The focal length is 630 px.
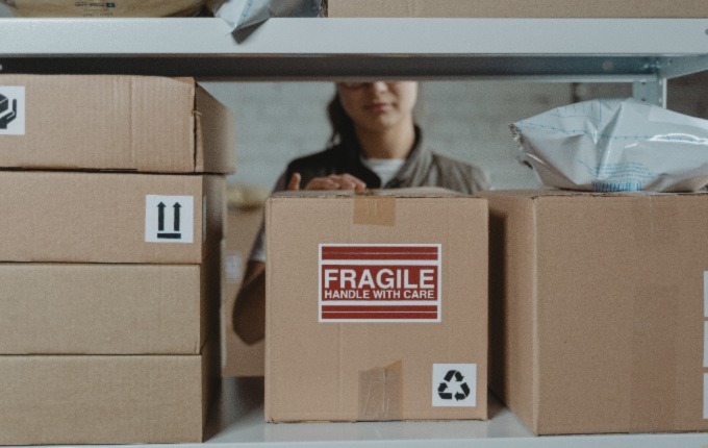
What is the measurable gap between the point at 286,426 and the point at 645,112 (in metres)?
0.61

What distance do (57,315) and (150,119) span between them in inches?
10.0

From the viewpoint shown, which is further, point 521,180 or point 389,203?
point 521,180

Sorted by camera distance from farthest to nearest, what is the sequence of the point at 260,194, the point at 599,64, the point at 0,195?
the point at 260,194, the point at 599,64, the point at 0,195

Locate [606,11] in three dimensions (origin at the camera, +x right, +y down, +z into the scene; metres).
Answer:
(0.32, -0.26, 0.79)

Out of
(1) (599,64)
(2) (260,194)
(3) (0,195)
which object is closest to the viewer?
(3) (0,195)

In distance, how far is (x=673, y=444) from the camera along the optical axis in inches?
30.5

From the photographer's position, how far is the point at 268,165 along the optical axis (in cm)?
372

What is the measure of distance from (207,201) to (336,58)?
13.8 inches

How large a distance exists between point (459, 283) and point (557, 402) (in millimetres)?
186

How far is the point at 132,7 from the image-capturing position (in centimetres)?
76

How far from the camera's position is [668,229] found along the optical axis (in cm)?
77

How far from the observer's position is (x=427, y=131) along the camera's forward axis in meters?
3.79

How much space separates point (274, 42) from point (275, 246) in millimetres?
245

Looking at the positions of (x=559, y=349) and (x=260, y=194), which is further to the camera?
(x=260, y=194)

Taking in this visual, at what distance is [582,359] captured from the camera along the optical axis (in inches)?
30.3

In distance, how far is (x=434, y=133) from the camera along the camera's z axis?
3881mm

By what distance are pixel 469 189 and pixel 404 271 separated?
122 centimetres

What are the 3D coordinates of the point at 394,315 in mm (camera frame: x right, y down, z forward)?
(50, 114, 789)

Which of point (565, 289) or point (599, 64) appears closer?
point (565, 289)

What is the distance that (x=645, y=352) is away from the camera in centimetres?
77

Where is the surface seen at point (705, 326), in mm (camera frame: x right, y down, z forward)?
(433, 126, 775)

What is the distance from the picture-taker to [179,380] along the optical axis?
0.75m
